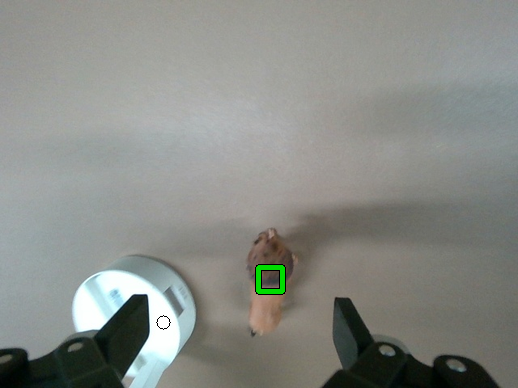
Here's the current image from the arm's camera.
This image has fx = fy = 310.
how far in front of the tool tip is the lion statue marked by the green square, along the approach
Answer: Around 5.5cm.
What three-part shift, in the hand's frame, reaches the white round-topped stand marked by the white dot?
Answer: Left: 8.1cm, down: 6.5cm and forward: 12.1cm.
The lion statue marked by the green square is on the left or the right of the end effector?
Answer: Right.
